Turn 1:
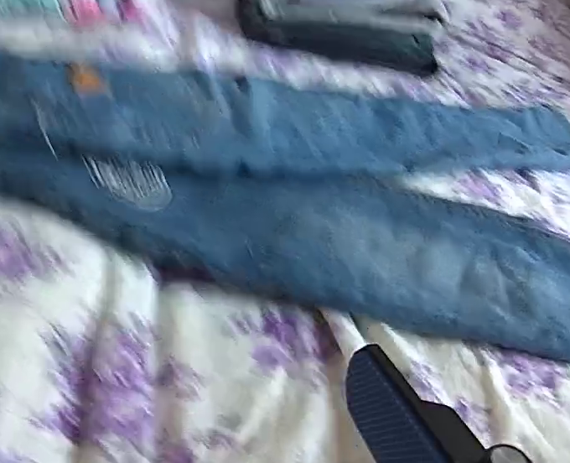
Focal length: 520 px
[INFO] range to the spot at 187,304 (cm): 24.6
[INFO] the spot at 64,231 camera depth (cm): 24.0
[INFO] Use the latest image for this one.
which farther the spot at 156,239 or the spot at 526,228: spot at 526,228
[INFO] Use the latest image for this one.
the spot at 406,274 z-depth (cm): 29.1
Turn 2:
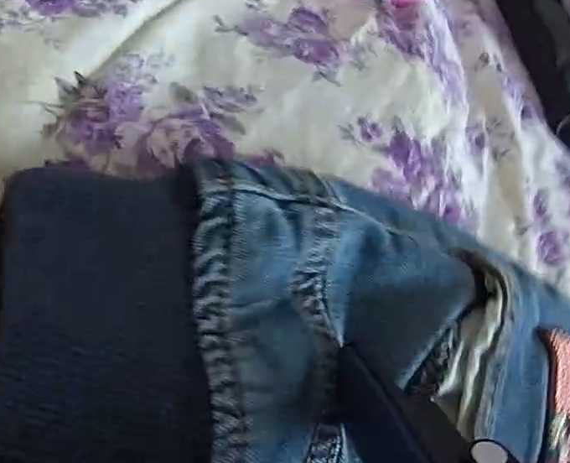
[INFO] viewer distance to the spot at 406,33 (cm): 23.0
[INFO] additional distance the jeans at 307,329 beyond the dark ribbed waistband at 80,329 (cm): 2.2
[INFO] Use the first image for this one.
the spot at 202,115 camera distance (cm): 35.2
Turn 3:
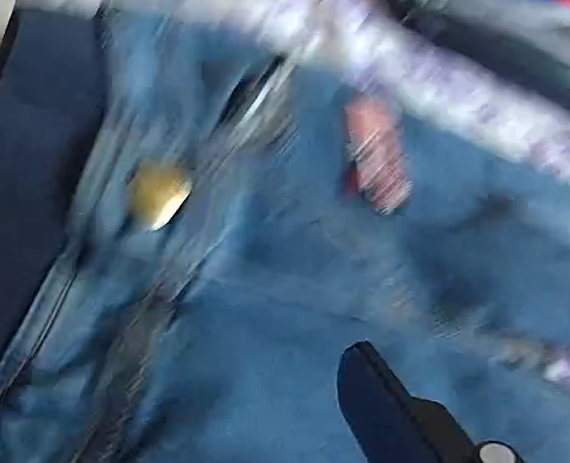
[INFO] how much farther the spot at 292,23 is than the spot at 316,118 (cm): 11.5
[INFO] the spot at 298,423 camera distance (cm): 14.0
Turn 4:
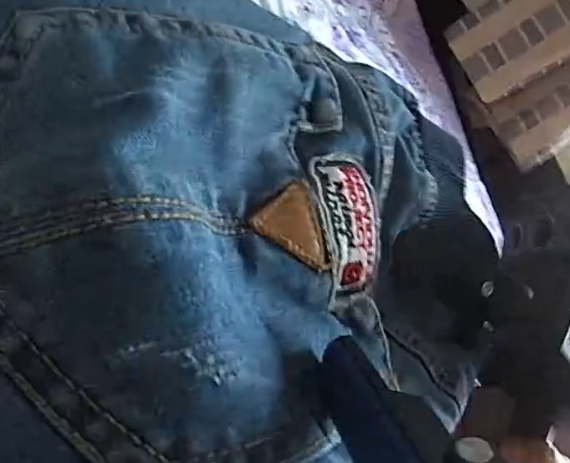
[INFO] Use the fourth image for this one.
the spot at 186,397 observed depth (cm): 7.8
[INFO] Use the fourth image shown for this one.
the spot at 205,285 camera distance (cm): 9.0
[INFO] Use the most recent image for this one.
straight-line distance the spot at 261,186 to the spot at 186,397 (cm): 5.7
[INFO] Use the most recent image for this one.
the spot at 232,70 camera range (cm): 12.1
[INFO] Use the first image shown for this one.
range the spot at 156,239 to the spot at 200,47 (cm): 34.9
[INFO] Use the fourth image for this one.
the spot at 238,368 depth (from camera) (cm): 8.8
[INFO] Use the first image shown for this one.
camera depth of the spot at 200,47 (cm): 53.5
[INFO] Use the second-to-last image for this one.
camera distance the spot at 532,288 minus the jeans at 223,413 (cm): 11.1
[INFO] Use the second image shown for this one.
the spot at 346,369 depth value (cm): 10.8
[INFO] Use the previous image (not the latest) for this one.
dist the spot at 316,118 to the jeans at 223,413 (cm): 13.5
